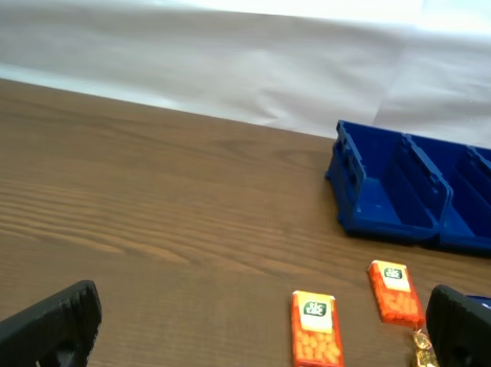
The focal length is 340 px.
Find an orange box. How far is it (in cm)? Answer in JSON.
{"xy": [316, 335], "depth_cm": 27.1}
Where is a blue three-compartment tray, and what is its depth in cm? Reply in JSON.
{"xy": [429, 190], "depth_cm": 38.2}
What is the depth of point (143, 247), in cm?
33.0
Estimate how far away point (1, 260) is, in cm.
28.8
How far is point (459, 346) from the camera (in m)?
0.08
